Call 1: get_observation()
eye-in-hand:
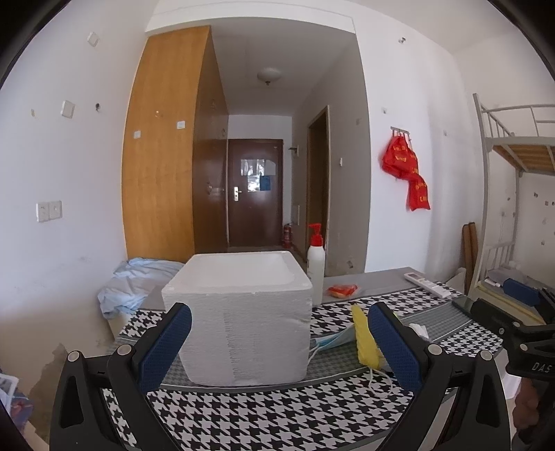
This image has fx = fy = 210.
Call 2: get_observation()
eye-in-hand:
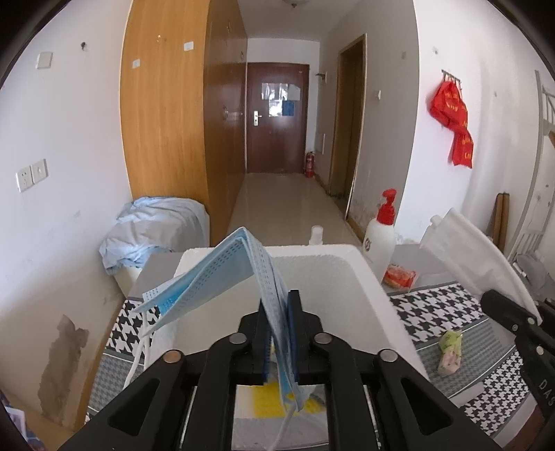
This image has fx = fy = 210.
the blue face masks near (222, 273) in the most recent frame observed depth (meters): 0.115
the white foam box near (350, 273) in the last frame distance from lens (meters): 0.186
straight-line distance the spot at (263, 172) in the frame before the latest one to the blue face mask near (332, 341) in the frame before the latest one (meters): 3.709
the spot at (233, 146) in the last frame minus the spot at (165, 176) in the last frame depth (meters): 1.005
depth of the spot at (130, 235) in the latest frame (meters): 0.929
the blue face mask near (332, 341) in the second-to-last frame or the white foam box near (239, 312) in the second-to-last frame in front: white foam box
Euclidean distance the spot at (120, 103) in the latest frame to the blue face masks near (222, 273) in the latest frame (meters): 1.484
